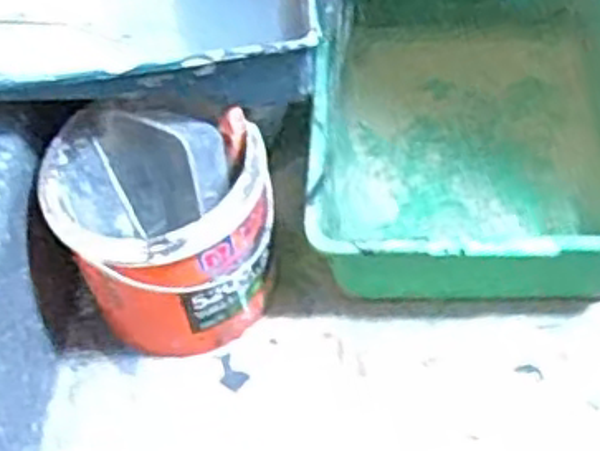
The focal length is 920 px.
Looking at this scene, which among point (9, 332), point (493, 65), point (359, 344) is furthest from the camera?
point (493, 65)

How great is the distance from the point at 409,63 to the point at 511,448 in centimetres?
43.9

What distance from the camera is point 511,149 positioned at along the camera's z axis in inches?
37.95

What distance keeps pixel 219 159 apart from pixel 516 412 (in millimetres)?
334

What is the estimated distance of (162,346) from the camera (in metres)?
0.858

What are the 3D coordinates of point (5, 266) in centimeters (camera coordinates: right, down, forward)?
(-23.9, 3.3, 75.0)

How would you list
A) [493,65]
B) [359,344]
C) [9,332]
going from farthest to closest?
[493,65] > [359,344] > [9,332]

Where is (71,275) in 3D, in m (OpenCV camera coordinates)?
(-0.225, 0.048, 0.910)

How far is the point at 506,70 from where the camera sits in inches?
40.05

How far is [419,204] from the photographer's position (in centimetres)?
91.8

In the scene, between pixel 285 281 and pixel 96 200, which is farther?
pixel 285 281

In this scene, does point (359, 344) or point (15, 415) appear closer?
point (15, 415)

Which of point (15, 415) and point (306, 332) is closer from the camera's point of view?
point (15, 415)

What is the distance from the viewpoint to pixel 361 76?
101.0 cm

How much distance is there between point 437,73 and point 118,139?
378 millimetres

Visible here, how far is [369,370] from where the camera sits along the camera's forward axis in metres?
0.844

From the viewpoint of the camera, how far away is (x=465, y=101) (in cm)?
100.1

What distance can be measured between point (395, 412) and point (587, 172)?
1.043 ft

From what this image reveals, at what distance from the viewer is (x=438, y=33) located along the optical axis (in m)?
1.022

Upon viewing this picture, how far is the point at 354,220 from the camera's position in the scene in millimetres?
899

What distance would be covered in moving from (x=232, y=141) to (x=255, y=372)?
0.723 feet

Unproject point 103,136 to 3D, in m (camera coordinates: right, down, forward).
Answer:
(-0.178, -0.081, 0.829)

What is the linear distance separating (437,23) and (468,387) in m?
0.414
